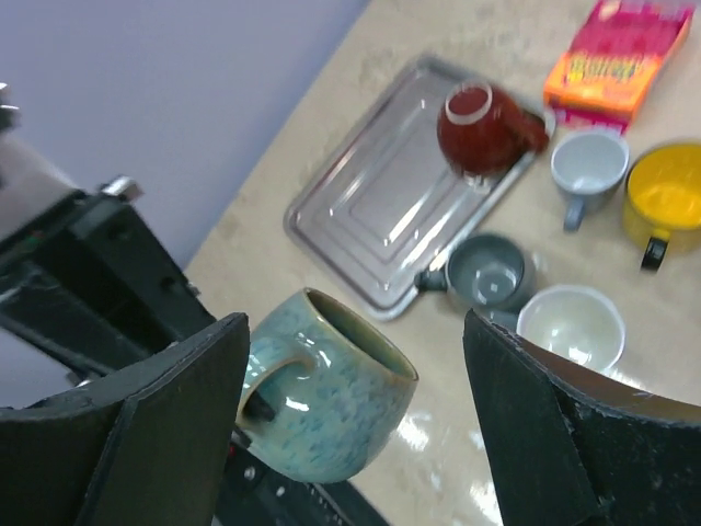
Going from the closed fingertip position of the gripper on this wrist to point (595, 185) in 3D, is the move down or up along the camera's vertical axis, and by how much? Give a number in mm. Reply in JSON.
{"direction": "up", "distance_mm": 103}

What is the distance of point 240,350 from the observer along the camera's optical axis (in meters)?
0.14

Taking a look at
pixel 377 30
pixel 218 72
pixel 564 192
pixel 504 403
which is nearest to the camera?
pixel 504 403

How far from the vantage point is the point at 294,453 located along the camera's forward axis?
217 millimetres

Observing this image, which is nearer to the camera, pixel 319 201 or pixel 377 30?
pixel 319 201

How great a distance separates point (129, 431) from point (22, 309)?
12.4cm

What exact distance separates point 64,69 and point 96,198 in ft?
1.55

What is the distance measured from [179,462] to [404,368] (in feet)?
0.63

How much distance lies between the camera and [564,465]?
0.07m

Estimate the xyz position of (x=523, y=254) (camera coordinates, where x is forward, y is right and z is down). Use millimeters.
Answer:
(430, 164, -15)

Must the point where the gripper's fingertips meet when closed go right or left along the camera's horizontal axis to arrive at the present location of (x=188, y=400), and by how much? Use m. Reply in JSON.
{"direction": "left", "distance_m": 0.037}

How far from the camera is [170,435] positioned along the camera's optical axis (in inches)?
3.44

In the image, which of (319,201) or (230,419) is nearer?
(230,419)

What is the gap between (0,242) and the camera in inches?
6.42

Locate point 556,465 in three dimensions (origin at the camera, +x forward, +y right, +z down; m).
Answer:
(0.078, 0.036, 0.036)

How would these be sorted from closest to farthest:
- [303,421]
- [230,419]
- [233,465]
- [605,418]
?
1. [605,418]
2. [230,419]
3. [303,421]
4. [233,465]

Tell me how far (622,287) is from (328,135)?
476 mm

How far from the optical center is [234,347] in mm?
131

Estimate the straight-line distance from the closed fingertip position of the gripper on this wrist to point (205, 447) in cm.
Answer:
6.3

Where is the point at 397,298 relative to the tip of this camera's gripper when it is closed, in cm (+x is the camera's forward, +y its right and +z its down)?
(41.3, 5.1, 2.0)

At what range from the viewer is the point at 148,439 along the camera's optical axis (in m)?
0.08

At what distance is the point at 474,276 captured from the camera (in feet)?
1.71

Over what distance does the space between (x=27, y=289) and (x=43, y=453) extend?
0.449 feet

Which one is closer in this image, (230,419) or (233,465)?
(230,419)

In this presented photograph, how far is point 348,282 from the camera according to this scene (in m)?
0.60

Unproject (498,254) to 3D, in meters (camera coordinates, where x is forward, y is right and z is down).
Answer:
(0.485, 0.157, -0.017)

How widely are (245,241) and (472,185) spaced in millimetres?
373
